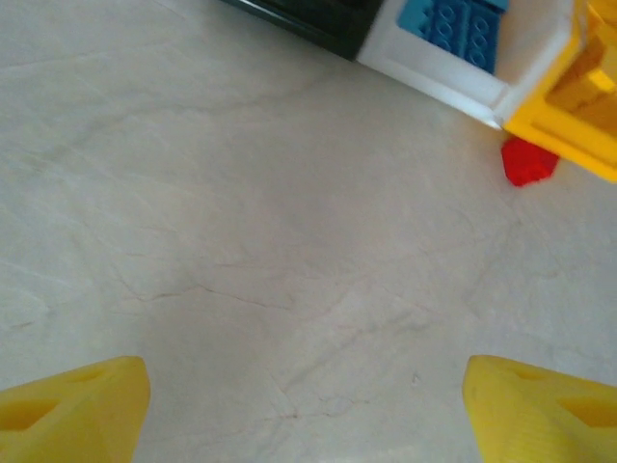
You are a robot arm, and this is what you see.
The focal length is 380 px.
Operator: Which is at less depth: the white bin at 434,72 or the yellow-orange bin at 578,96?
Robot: The white bin
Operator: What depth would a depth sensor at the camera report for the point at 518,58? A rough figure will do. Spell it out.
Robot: Twenty-seven centimetres
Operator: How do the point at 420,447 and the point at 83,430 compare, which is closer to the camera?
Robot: The point at 83,430
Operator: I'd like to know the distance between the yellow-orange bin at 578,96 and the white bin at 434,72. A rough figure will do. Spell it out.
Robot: Sixteen centimetres
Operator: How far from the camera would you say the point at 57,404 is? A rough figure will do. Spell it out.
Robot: Seven centimetres
